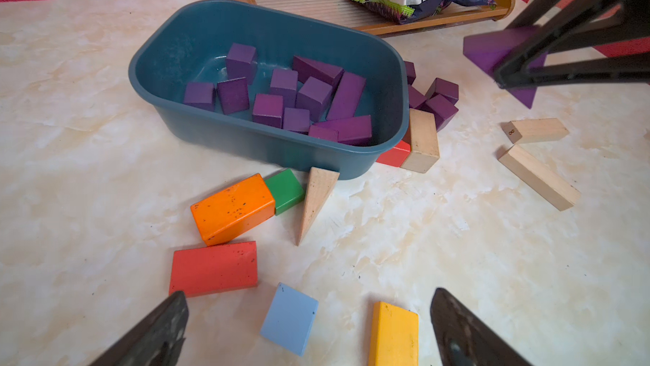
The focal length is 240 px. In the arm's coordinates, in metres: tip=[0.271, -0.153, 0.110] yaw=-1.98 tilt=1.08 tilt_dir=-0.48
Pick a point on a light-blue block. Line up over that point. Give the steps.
Light-blue block: pixel (289, 318)
Going straight down, the gripper lands at: (293, 315)
Gap right in the picture ≈ -0.002 m
Gap up in the picture ≈ -0.002 m
Picture right, in the arm's axes = (cos(yaw), sin(yaw)) = (cos(-1.98), sin(-1.98)) = (-0.398, -0.917)
Picture up, in the arm's axes = (-sin(yaw), cos(yaw)) = (0.917, -0.398)
Move = gap right × picture right + gap up × picture up = -0.002 × (-0.398, -0.917) + (-0.002) × (0.917, -0.398) = (-0.001, 0.003) m
Target = tip + move = (0.271, -0.153) + (-0.001, 0.003) = (0.270, -0.150) m
Length of the move = √((-0.001)² + 0.003²) = 0.003 m
Lined up before moving (within 0.02 m)? 0.003 < 0.02, so yes
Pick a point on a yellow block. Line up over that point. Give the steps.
Yellow block: pixel (394, 344)
Going straight down, the gripper lands at: (293, 315)
Gap right in the picture ≈ 0.071 m
Gap up in the picture ≈ -0.015 m
Picture right, in the arm's axes = (cos(yaw), sin(yaw)) = (cos(-1.98), sin(-1.98)) = (-0.398, -0.917)
Picture up, in the arm's axes = (-sin(yaw), cos(yaw)) = (0.917, -0.398)
Move = gap right × picture right + gap up × picture up = 0.071 × (-0.398, -0.917) + (-0.015) × (0.917, -0.398) = (-0.042, -0.059) m
Target = tip + move = (0.271, -0.153) + (-0.042, -0.059) = (0.229, -0.212) m
Length of the move = √((-0.042)² + (-0.059)²) = 0.072 m
Lined up before moving (within 0.02 m)? 0.072 ≥ 0.02, so no
